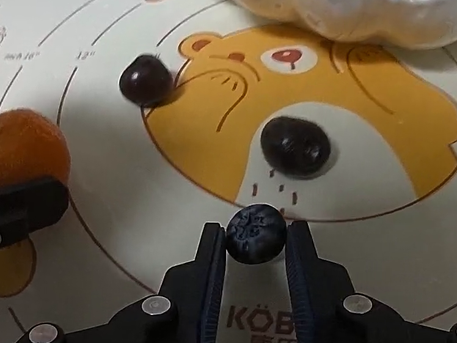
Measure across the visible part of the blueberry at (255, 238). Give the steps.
True size ≈ 2.0 cm
Edges: (255, 204), (255, 263)
Apparent size = 263 - 204 = 59 px
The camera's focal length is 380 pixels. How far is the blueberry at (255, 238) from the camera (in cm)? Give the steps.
Distance = focal length * true size / apparent size = 380 * 2.0 / 59 = 12.9 cm
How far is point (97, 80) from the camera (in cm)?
21.1
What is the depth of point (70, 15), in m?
0.268
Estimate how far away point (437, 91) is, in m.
0.199
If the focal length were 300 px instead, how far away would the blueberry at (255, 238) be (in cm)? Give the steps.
Distance = focal length * true size / apparent size = 300 * 2.0 / 59 = 10.2 cm
